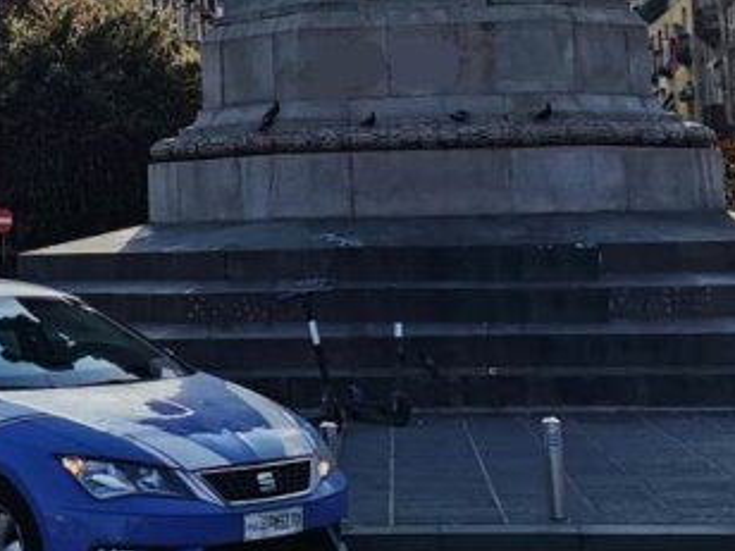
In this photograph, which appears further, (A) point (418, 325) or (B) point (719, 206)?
(B) point (719, 206)

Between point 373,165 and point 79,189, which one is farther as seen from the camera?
point 79,189

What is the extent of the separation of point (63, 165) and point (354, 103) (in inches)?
844

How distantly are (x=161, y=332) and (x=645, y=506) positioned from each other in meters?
6.37

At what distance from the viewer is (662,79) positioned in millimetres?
67335

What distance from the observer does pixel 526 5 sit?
15.9 meters

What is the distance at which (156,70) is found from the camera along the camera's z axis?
36.4 metres

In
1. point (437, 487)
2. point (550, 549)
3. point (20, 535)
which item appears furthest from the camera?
point (437, 487)

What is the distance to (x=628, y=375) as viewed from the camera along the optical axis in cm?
1159

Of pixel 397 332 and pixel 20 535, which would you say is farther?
pixel 397 332

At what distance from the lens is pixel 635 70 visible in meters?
16.4

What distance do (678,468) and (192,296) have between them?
5.95 m

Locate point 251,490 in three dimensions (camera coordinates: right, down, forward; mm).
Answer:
(-541, 1006, 5462)

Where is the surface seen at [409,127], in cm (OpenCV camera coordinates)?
(54, -189, 1510)

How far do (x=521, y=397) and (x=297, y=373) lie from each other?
2.27 m

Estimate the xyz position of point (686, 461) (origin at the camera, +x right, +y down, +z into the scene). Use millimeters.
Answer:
(2490, 1455, 9063)

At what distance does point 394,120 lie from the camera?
15417 mm

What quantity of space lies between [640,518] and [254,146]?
9.17 metres

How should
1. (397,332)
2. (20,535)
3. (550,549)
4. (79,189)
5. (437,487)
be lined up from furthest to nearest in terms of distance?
(79,189) → (397,332) → (437,487) → (550,549) → (20,535)

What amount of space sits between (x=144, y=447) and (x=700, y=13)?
184 feet

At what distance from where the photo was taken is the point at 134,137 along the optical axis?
35435mm

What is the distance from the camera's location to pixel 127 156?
35.8 meters

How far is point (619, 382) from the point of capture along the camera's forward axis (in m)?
11.6
